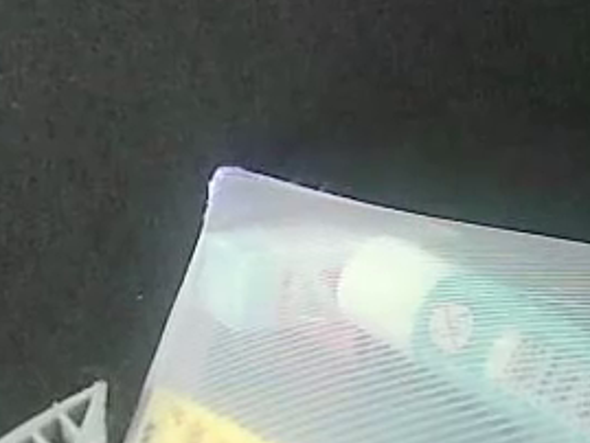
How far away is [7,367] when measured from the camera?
0.280 metres

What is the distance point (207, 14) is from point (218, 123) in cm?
3.2

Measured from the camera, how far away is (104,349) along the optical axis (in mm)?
279

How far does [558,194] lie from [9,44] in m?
0.161

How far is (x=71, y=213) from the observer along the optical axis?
0.930 ft

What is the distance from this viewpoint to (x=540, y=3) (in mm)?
281

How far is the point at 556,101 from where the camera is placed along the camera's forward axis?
0.278m

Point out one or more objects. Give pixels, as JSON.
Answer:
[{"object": "green-and-white pen", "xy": [529, 380]}]

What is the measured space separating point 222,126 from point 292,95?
0.071 feet

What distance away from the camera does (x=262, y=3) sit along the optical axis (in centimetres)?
28.6

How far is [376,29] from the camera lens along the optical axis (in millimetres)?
283

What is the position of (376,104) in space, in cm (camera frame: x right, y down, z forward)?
(2.2, -3.3, 28.1)

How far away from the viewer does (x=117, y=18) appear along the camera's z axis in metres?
0.288

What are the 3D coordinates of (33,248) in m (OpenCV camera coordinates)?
(-0.075, 0.008, 0.283)

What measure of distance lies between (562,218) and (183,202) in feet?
0.340
